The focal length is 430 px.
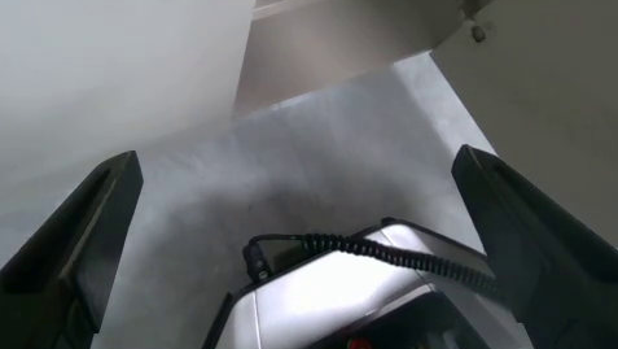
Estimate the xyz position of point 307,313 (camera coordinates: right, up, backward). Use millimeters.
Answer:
(-3, -163, -498)

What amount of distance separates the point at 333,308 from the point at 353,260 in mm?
62

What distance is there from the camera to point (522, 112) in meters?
0.633

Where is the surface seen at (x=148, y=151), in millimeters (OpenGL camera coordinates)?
(-222, 32, -566)

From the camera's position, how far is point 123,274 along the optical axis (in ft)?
2.144

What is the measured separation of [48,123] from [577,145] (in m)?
0.623

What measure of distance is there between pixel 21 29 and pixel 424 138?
711mm

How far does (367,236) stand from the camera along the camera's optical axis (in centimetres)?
52.6

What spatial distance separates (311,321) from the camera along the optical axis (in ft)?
1.636

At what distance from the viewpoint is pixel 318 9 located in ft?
2.220

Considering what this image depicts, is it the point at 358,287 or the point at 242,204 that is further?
the point at 242,204

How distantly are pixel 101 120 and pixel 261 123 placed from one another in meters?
0.384

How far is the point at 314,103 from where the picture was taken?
2.566 ft

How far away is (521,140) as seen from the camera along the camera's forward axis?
2.171ft

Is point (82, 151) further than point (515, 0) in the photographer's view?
No

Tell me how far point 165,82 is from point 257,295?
0.258 meters

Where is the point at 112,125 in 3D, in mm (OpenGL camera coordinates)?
(-197, 49, -407)

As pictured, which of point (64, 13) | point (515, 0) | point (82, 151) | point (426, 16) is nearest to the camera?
point (64, 13)

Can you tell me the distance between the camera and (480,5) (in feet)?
1.998

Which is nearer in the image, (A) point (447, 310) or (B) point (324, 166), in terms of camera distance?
(A) point (447, 310)

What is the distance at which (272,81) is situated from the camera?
0.644 meters

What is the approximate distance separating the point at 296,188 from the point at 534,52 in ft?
1.316

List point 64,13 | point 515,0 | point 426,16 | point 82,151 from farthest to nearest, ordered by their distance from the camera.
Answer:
point 426,16, point 515,0, point 82,151, point 64,13
